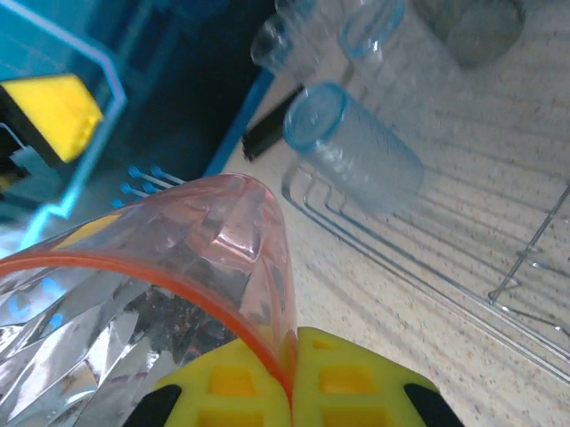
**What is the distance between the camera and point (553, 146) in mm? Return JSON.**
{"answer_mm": 311}

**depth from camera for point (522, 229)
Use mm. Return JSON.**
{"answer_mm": 308}

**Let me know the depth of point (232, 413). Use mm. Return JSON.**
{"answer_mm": 58}

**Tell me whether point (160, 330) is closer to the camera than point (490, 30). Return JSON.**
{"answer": true}

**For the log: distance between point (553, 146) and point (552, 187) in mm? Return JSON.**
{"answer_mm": 40}

